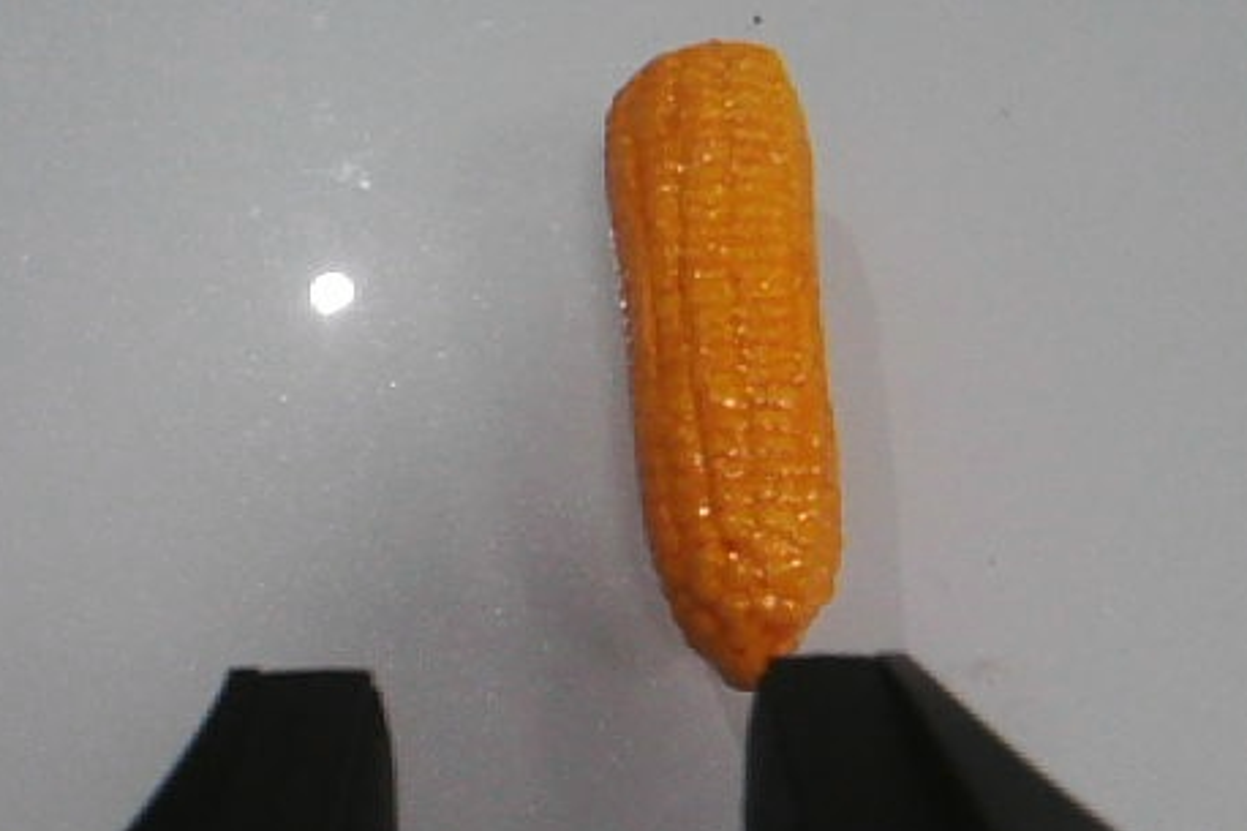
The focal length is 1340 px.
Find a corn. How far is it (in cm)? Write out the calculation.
Position in the image: (706, 132)
Edges: (633, 374), (823, 357)
Apparent size = sqrt((823 - 633)^2 + (374 - 357)^2) = 191 px
Actual size ≈ 3.7 cm
Distance from the camera = focal length * actual size / apparent size = 1340 * 3.7 / 191 = 26.0 cm
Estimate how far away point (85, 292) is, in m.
0.327
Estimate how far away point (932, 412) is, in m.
0.287
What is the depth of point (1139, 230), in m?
0.299
